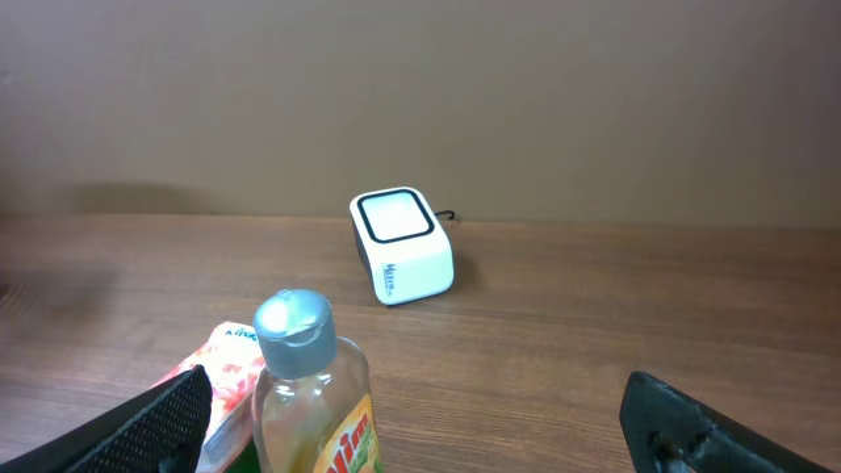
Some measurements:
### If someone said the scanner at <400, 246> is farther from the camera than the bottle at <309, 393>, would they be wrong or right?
right

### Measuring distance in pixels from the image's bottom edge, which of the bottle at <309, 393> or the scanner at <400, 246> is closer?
the bottle

